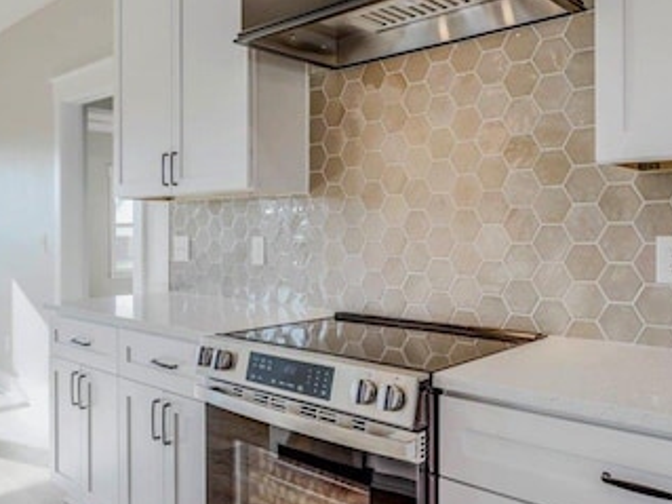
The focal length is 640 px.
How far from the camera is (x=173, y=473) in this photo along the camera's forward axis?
224 centimetres

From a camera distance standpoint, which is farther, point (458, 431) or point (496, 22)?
point (496, 22)

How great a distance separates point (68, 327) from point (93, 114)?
284 centimetres

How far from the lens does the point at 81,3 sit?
382 centimetres

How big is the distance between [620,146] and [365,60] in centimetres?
101

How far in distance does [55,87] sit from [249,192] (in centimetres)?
241

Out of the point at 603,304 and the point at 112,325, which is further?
the point at 112,325

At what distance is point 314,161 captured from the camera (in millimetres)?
2481

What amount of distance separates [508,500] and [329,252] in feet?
4.07

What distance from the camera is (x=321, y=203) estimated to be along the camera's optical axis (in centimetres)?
247

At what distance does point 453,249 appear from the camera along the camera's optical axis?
6.82 feet

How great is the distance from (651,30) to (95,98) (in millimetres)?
3222

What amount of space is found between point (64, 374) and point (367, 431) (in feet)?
5.90

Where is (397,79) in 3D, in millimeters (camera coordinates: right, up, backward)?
(210, 604, -2195)

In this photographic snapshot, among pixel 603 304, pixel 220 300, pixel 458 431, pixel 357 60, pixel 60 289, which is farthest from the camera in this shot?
pixel 60 289

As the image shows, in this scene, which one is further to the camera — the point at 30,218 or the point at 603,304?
the point at 30,218

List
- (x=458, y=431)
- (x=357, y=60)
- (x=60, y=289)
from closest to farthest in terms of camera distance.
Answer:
(x=458, y=431)
(x=357, y=60)
(x=60, y=289)

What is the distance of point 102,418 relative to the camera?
2595 mm

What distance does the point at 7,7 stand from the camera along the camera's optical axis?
417cm

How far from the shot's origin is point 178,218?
3.16 metres

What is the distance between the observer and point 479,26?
1.86 m

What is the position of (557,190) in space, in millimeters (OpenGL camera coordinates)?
(630, 180, -1847)

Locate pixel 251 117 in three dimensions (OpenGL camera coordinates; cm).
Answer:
(-30, 48, -222)
